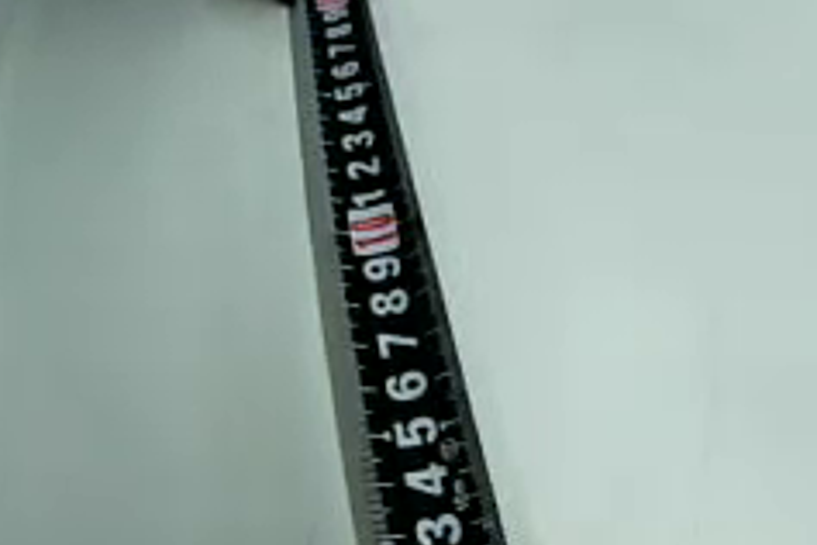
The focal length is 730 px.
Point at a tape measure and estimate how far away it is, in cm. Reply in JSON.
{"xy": [436, 539], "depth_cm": 12.6}
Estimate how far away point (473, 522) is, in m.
0.128
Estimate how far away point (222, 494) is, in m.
0.141
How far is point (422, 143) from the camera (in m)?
0.188
